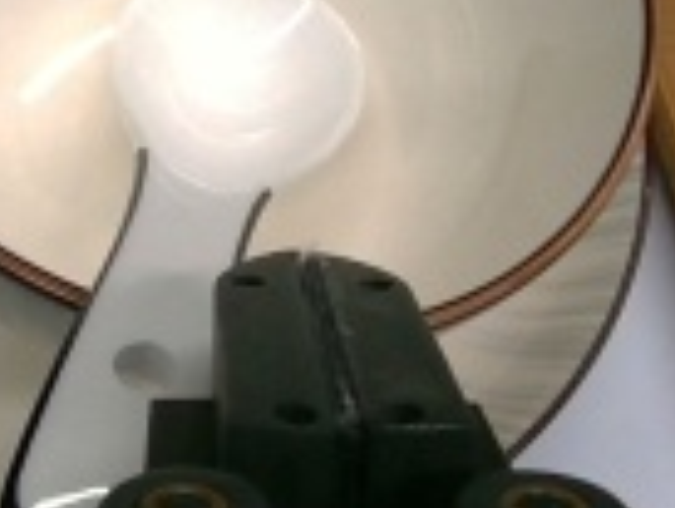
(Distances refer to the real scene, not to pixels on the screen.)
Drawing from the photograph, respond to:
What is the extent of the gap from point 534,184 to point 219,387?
3.13 inches

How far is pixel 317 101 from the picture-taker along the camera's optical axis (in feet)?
0.65

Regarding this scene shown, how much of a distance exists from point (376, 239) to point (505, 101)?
1.39 inches

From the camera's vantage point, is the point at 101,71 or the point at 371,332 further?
the point at 101,71

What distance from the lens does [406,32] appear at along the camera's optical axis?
19.3 centimetres

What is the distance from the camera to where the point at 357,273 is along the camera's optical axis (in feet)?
0.39

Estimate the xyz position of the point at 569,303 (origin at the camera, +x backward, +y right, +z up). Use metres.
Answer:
(-0.183, 0.038, -0.009)

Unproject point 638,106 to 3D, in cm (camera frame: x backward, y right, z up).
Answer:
(-14.5, 3.8, 1.9)

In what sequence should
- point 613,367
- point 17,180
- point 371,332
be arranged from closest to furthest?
point 371,332 < point 17,180 < point 613,367

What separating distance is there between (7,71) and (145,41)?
2.6cm

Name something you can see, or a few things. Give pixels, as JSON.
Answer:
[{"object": "spoon", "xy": [174, 184]}]

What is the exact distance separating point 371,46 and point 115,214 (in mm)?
55

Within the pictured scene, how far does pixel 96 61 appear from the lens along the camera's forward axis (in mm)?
196

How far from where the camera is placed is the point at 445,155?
0.614ft

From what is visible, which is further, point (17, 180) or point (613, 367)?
point (613, 367)

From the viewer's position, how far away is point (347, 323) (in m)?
0.10

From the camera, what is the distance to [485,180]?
0.572 feet

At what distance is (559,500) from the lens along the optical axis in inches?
3.05
